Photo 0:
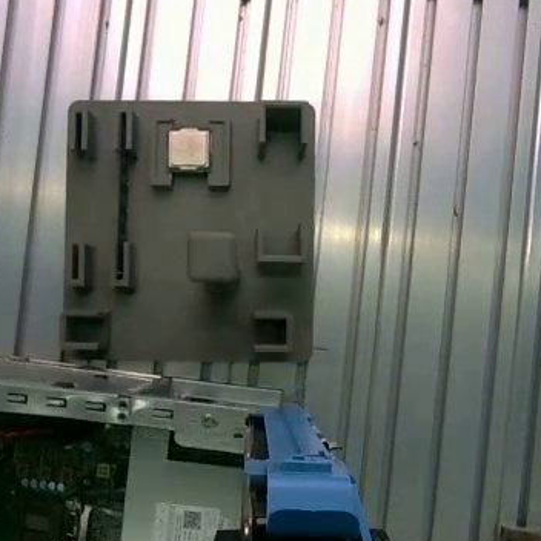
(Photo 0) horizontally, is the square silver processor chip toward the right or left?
left
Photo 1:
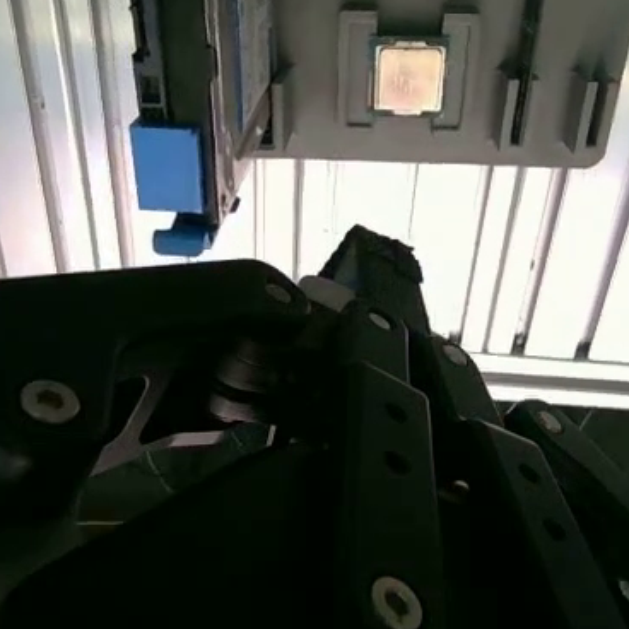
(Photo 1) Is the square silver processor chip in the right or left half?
right
